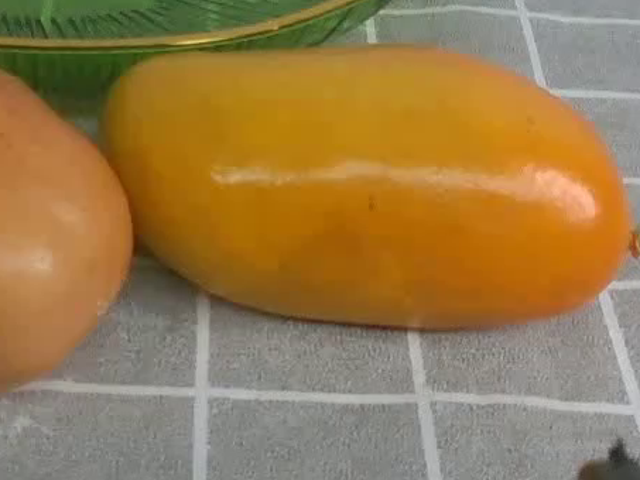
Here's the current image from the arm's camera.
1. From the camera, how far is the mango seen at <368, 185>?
0.266 meters
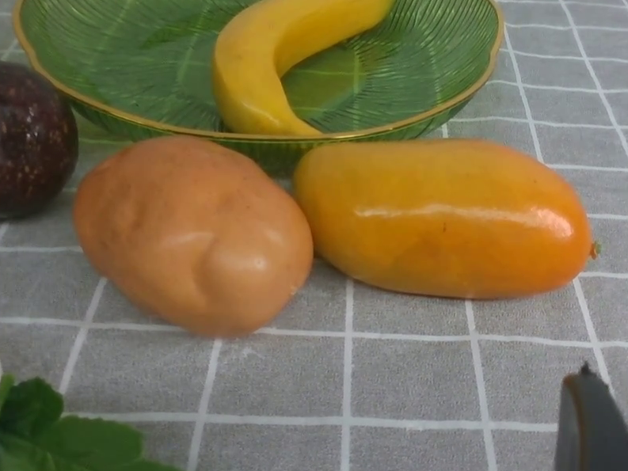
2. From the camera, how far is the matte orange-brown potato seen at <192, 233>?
0.239 meters
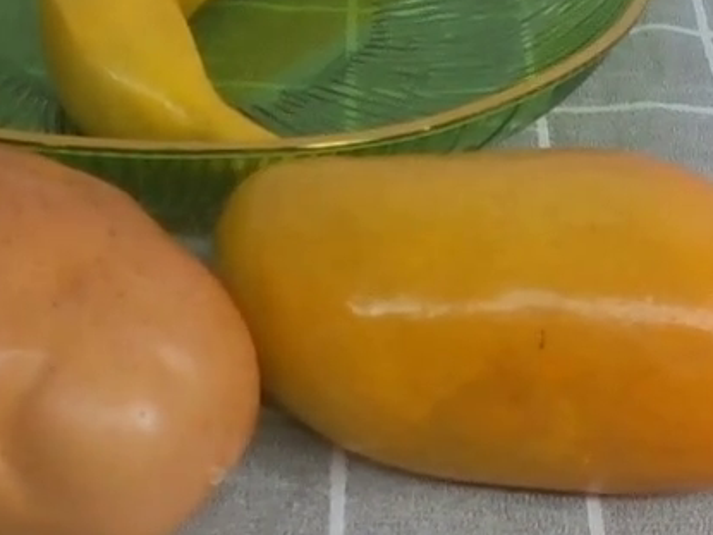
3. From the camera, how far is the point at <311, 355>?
0.272 meters
